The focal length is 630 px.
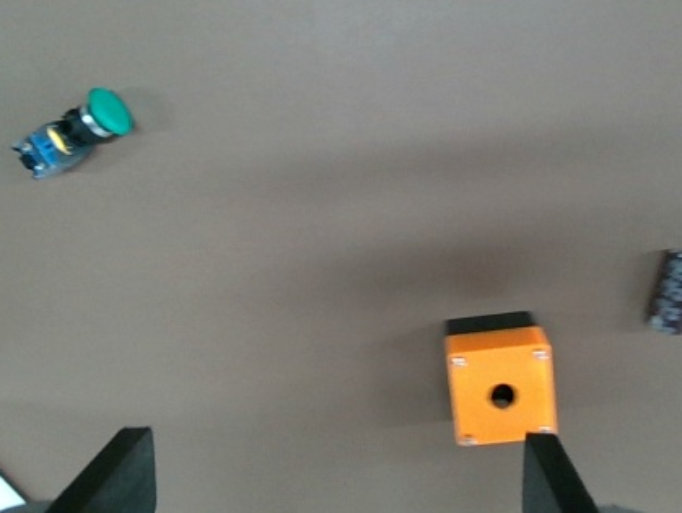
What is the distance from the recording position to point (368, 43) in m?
0.45

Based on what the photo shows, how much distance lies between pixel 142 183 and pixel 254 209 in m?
0.09

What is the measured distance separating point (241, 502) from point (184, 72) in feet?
1.25

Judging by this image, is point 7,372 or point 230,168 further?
point 7,372

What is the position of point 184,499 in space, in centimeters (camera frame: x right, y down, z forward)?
(-14.1, 22.0, 59.7)

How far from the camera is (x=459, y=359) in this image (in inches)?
18.12

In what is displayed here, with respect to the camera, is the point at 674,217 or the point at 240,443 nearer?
the point at 674,217

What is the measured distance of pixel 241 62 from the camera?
46.8 centimetres

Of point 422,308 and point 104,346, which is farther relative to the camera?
point 104,346

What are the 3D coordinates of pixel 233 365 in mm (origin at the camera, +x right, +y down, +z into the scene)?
(-90, 92, 549)

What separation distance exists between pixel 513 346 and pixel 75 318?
0.36m

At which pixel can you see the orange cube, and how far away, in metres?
(498, 383), 0.462 metres

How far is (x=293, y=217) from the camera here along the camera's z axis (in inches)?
19.76

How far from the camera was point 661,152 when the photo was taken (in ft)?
1.49

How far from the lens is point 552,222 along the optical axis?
1.578ft

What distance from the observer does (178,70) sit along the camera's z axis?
0.47m

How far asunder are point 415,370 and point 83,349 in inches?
11.17

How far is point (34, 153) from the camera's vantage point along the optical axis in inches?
18.58
